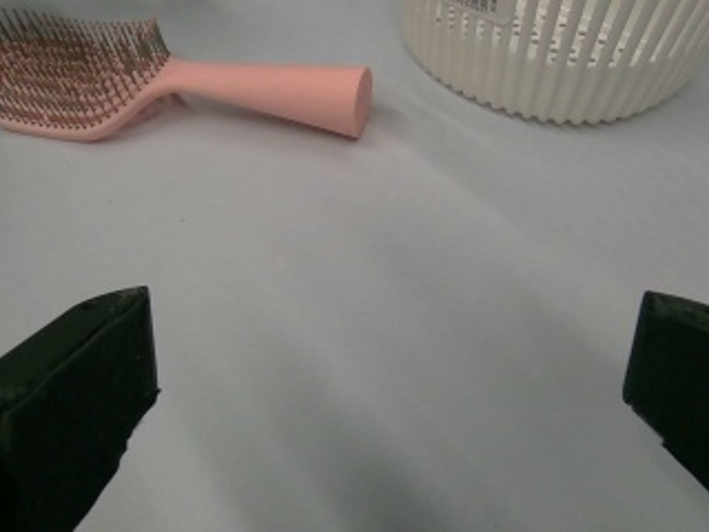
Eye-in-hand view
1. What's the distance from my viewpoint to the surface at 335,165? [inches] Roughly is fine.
9 in
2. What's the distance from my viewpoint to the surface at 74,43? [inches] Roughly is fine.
10 in
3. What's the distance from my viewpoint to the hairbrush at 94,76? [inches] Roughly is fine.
10 in
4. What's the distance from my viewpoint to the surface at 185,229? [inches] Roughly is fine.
8 in
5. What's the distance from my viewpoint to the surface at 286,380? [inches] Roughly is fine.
6 in
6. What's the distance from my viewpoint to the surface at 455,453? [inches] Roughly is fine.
6 in
